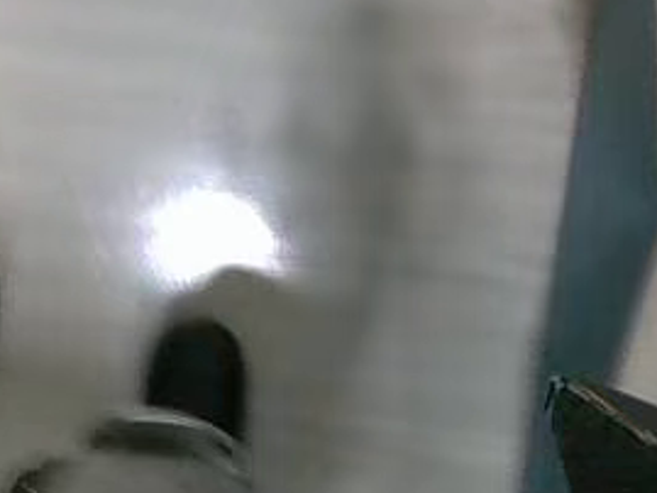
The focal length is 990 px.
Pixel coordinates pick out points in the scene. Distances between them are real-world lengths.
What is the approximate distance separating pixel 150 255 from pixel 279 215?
8.5 cm

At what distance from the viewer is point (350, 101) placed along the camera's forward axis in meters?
0.623

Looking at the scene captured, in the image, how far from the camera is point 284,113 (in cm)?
62.1

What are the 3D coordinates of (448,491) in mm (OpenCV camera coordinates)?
(74, 154, 636)

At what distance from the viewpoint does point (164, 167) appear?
61.6 cm

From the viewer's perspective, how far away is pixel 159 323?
0.618 m

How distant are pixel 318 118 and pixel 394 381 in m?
0.171

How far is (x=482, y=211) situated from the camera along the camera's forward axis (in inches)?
24.84

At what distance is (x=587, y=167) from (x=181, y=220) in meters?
0.247

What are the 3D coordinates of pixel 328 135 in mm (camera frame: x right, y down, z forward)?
(-1, -69, 624)

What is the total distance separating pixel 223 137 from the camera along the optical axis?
2.028 ft

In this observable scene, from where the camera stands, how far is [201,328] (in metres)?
0.616

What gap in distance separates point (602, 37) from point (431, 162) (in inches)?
4.83

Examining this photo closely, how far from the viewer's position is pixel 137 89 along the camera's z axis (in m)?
0.612

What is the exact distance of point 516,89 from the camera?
0.628m

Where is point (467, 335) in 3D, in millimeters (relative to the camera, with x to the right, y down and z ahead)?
(85, 55, 633)

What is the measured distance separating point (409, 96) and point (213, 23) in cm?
12.8

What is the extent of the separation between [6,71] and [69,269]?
13.1 cm
